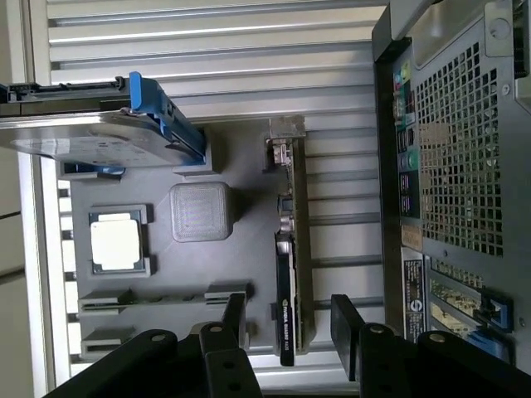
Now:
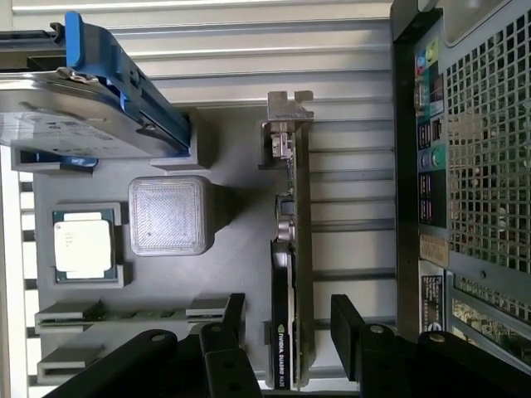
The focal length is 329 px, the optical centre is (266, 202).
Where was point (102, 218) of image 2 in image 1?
[131, 218]
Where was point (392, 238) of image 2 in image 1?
[378, 229]
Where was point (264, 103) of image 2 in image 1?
[266, 116]
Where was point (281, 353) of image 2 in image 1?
[286, 323]
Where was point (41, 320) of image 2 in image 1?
[83, 305]
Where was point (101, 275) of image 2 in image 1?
[131, 266]
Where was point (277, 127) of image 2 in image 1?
[278, 141]
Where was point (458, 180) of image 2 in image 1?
[431, 178]
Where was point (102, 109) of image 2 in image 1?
[145, 133]
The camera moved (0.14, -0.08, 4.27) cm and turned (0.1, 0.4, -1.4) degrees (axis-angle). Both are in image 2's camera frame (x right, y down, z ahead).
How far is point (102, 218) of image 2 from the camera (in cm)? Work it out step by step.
Match in image 1: (131, 218)
Lens distortion: small
Without the rotation = (131, 218) rotated by (-0.1, -0.4, 1.4) degrees = (128, 215)
Parallax in x = 128 - 102 = 26 px
Pixels from centre = 128 - 266 = -138 px
Depth = (focal length * move right - pixels from centre * move ahead) / parallax = (329 * 0.14 - (-138) * 4.27) / 26 = (46.06 - (-589.26)) / 26 = 635.32 / 26 = 24.4 cm
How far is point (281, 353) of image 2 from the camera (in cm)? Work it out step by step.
Match in image 1: (286, 323)
Lens distortion: small
Without the rotation = (286, 323) rotated by (-0.1, -0.4, 1.4) degrees = (281, 324)
Parallax in y = 324 - 353 = -29 px
Pixels from centre = 324 - 202 = 122 px
Depth = (focal length * move down - pixels from centre * move ahead) / parallax = (329 * (-0.08) - 122 * 4.27) / (-29) = (-26.32 - 520.94) / (-29) = -547.26 / (-29) = 18.9 cm
